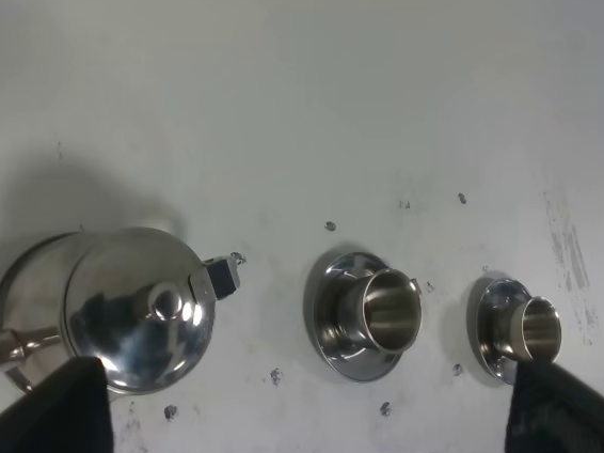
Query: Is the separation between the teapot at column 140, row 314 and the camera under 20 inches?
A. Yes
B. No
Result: A
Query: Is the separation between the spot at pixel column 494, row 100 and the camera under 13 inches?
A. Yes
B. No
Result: B
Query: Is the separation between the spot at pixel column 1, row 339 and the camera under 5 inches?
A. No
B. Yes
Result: A
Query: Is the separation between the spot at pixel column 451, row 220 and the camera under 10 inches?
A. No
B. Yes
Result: A
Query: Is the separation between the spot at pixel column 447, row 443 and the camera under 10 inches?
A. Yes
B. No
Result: B
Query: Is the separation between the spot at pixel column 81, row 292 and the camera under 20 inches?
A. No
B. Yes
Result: B
